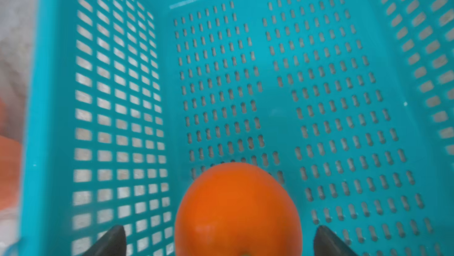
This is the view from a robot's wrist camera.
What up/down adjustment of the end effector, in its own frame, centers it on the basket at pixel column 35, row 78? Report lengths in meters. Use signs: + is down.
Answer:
-0.054
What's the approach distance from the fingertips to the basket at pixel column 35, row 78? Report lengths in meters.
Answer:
0.040
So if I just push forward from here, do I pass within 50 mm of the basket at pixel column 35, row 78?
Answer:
no
